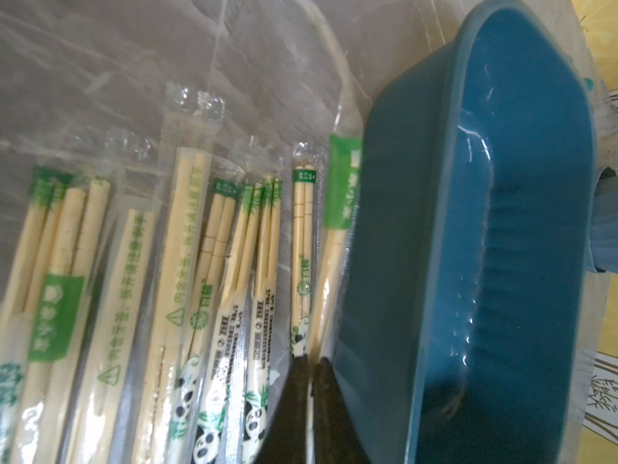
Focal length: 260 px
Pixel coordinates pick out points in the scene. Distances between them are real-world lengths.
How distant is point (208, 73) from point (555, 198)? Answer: approx. 23.4cm
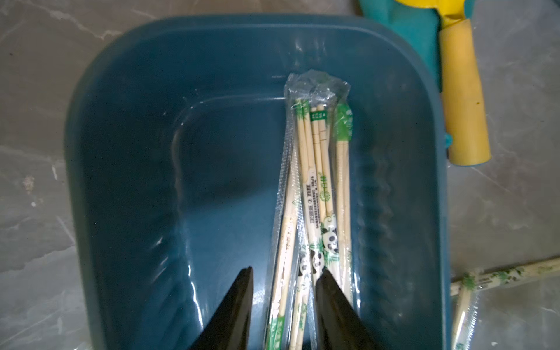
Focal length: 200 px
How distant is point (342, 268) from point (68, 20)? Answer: approx. 24.5cm
